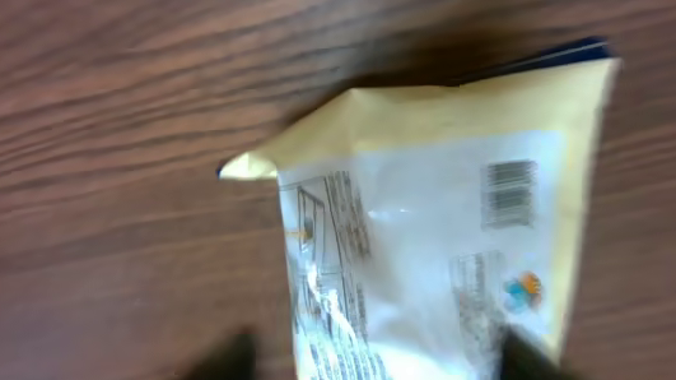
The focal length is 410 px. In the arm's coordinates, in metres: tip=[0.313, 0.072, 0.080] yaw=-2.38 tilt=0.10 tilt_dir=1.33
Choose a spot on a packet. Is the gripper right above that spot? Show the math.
Packet: at (430, 175)
Spot straight below the gripper: (393, 181)
Error right in the image: about 0.012 m
Error up in the image: about 0.029 m
Image right, in the arm's axes = (cos(yaw), sin(yaw)) = (cos(-2.38), sin(-2.38)) = (-0.724, -0.690)
Image up, in the arm's axes = (-sin(yaw), cos(yaw)) = (0.690, -0.724)
Move = error right * image right + error up * image up = 0.012 * (-0.724, -0.690) + 0.029 * (0.690, -0.724) = (0.011, -0.029) m
Target = tip + move = (0.313, 0.072) + (0.011, -0.029) = (0.324, 0.043) m
Distance to move = sqrt(0.011^2 + (-0.029)^2) = 0.031 m
Lined up (within 0.02 m)? 0.031 >= 0.02, so no
